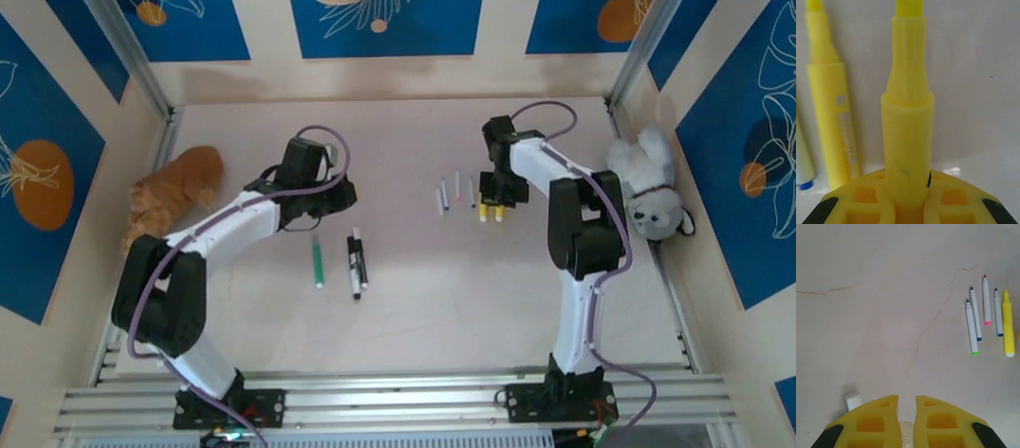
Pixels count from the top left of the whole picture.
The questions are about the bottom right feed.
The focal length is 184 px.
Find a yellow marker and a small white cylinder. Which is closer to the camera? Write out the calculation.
Yellow marker: at (1009, 324), depth ≈ 32.8 cm
Small white cylinder: at (853, 401), depth ≈ 17.6 cm
Comparison: 17.6 < 32.8
Answer: small white cylinder
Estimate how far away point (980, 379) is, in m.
0.29
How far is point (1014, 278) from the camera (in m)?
0.37
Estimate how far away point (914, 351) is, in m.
0.23
